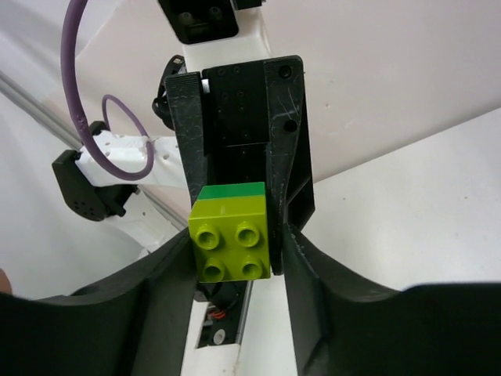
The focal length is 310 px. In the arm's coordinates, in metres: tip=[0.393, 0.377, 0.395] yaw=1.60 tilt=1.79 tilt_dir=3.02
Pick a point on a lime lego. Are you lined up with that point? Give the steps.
Lime lego: pixel (231, 239)
Where the gripper would land, going straight down: below the image
Error right in the image ~ 0.003 m
Error up in the image ~ -0.016 m, after correcting for the viewing angle (in raw pixels, the point is above the landing spot)
Image right, in the arm's axes = (cos(yaw), sin(yaw)) = (cos(1.60), sin(1.60)) = (-0.029, 1.000)
Image up, in the arm's axes = (-sin(yaw), cos(yaw)) = (-1.000, -0.029)
Move = error right * image right + error up * image up = 0.003 * (-0.029, 1.000) + (-0.016) * (-1.000, -0.029) = (0.016, 0.003) m
Goal = tip + move = (0.393, 0.377) + (0.016, 0.003) = (0.409, 0.380) m
Length of the move = sqrt(0.016**2 + 0.003**2) = 0.016 m
Lined up (within 0.02 m)? 0.016 < 0.02, so yes
